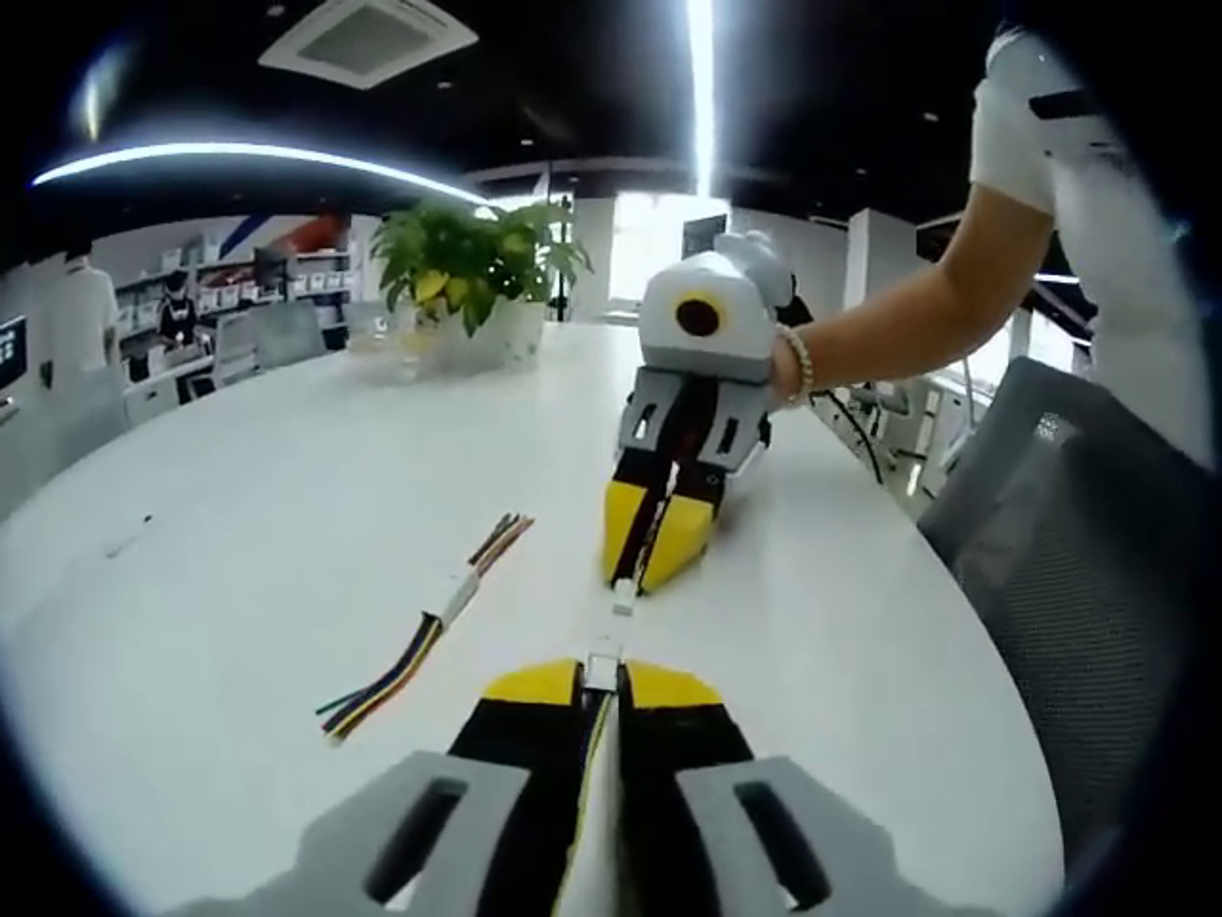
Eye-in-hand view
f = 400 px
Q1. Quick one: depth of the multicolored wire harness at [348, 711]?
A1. 10.2 centimeters

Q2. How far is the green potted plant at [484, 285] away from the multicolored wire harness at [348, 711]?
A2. 58.0 centimeters

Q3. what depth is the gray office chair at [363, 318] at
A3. 107.9 centimeters

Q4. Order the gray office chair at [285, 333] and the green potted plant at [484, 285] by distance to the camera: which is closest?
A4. the green potted plant

